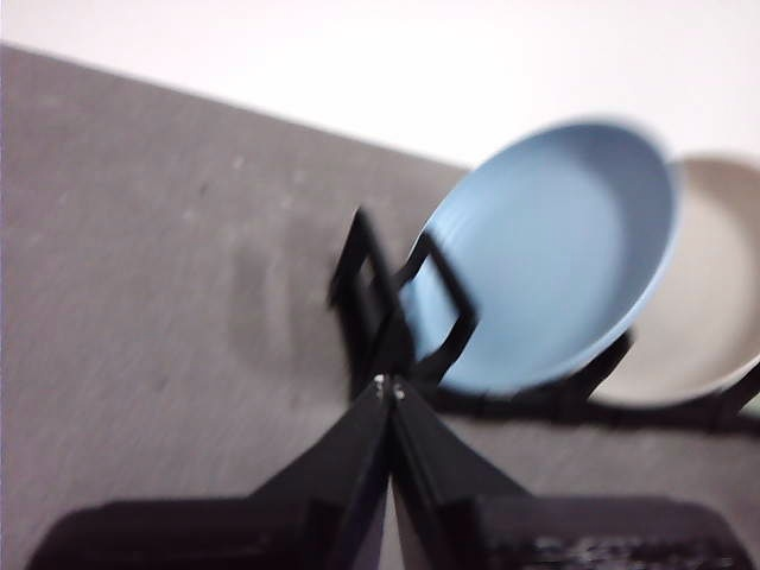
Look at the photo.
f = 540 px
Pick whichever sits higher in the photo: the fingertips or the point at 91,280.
The point at 91,280
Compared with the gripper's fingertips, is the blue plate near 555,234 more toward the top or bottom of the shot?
Top
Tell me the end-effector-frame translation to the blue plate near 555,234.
Right 0.115 m, down 0.026 m, forward 0.248 m
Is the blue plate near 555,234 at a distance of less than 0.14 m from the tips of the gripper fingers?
No
